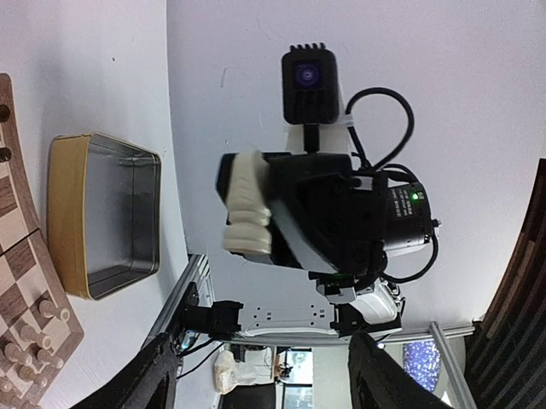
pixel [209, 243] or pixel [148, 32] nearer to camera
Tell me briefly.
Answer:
Pixel [148, 32].
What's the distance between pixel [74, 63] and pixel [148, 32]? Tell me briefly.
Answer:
Around 0.218 m, point to point.
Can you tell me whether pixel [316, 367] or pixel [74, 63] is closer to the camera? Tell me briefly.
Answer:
pixel [74, 63]
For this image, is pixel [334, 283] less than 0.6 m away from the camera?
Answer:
yep
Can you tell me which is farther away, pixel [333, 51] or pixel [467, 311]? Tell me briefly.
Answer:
Probably pixel [467, 311].
